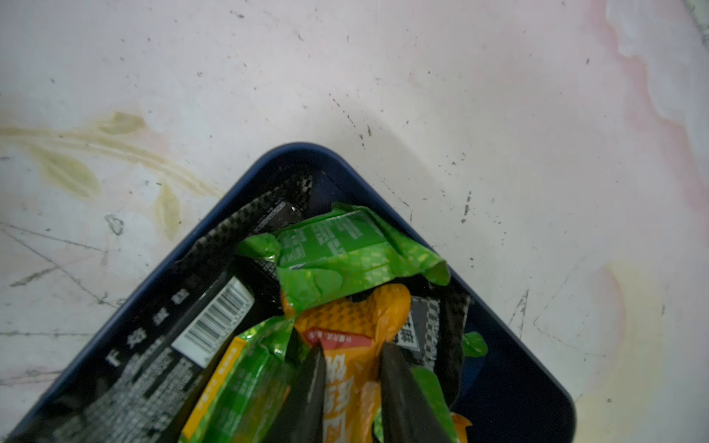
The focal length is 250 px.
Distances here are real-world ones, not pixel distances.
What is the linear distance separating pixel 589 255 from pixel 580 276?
0.058 feet

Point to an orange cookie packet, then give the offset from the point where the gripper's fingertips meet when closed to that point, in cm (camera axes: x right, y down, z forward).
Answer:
[353, 318], offset (0.0, -1.5, -0.2)

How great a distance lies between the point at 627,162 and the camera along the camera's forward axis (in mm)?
201

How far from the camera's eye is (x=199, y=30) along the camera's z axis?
12.4cm

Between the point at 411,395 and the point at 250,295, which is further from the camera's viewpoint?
the point at 250,295

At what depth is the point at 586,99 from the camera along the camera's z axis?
188 mm

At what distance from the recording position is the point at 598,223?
0.645ft

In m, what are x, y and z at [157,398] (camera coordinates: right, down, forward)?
(-0.061, 0.053, 0.078)

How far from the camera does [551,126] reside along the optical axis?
0.181 metres

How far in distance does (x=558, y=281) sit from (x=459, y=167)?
0.389ft

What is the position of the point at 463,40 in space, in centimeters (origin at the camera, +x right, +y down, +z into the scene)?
(7.3, -10.6, 16.0)

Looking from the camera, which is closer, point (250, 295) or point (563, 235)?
point (250, 295)

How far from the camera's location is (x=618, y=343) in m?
0.209

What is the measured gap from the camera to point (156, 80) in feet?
0.396

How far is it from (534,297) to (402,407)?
17.3 cm

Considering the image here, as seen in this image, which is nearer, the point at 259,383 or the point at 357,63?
the point at 259,383

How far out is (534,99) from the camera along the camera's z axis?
0.577 feet

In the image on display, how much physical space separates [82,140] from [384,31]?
16.3 centimetres

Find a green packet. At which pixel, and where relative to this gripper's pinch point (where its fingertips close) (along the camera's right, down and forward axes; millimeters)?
(345, 252), offset (-3, -39, -6)
